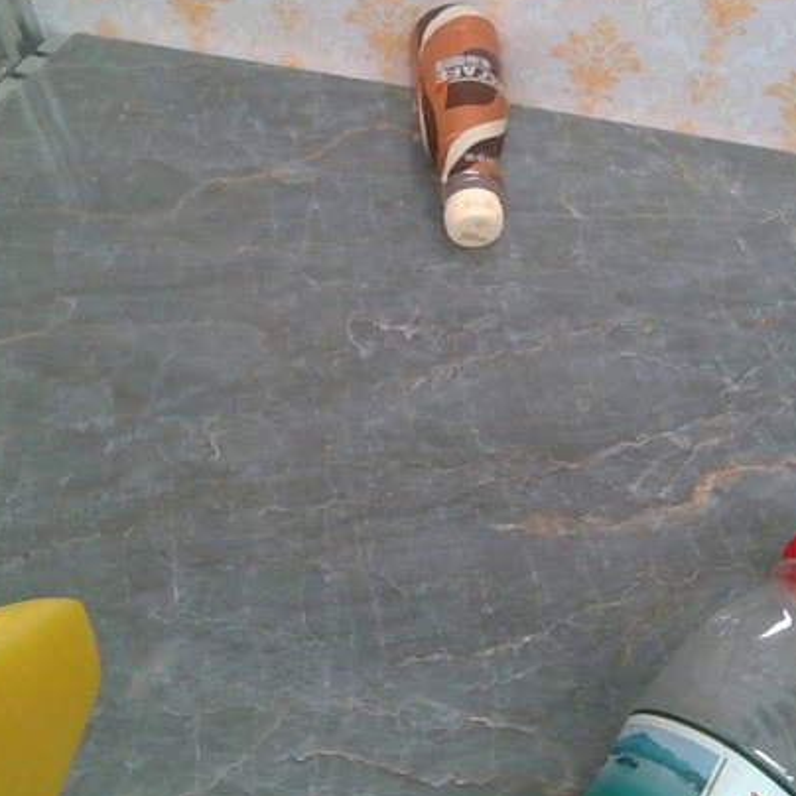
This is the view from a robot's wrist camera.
As seen in this image, should the gripper go up or down to move away from the red-capped bottle at (745, 688)?
Answer: up
one word, left or right: which side of the red-capped bottle at (745, 688) is the brown bottle at (458, 105) on in the picture?
Answer: left
Is the brown bottle at (458, 105) closer to the camera than the red-capped bottle at (745, 688)? Answer closer if so, farther if not.
Answer: farther
Up or down: where is the red-capped bottle at (745, 688) in the image relative to the brown bottle at (458, 105)?
Answer: down
